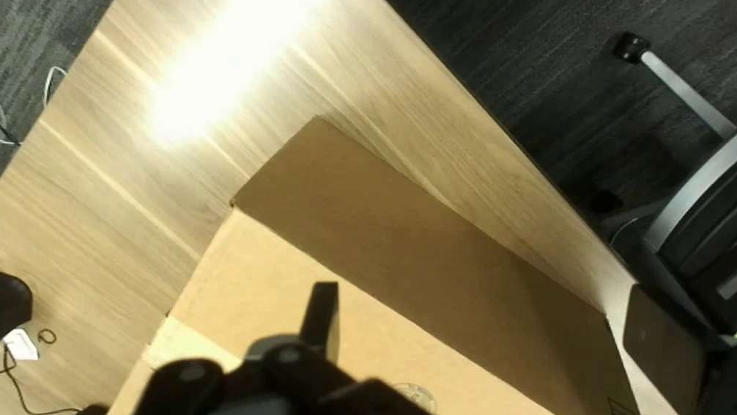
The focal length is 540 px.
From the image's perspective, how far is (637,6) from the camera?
1.19m

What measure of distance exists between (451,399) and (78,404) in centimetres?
82.5

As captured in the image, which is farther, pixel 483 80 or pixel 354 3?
pixel 483 80

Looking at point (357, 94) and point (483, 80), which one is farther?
point (483, 80)

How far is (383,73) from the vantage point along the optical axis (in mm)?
630

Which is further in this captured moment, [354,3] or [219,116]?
[219,116]

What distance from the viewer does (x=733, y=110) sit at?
48.51 inches

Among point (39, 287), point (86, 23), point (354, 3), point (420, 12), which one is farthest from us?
point (86, 23)

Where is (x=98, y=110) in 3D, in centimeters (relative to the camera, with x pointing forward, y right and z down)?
(72.5, -35.6, -12.8)

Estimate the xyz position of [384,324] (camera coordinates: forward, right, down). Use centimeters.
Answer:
(45.1, 1.4, 9.9)

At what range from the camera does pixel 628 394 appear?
566 millimetres

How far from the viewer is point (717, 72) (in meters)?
1.21

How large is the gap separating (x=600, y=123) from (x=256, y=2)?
97.3 cm

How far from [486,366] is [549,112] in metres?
1.01

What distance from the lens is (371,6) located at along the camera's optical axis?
60.2 centimetres

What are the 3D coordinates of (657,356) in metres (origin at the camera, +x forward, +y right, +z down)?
(0.139, 0.077, 0.040)

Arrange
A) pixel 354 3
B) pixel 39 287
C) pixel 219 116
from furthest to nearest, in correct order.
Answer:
1. pixel 39 287
2. pixel 219 116
3. pixel 354 3

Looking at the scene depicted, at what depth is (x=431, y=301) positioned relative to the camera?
485 mm

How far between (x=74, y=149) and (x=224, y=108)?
24.1 centimetres

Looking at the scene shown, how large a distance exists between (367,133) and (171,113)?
0.26 meters

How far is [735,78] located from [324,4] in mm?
1064

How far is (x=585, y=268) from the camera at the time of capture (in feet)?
2.23

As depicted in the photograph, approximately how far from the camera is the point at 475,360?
0.45m
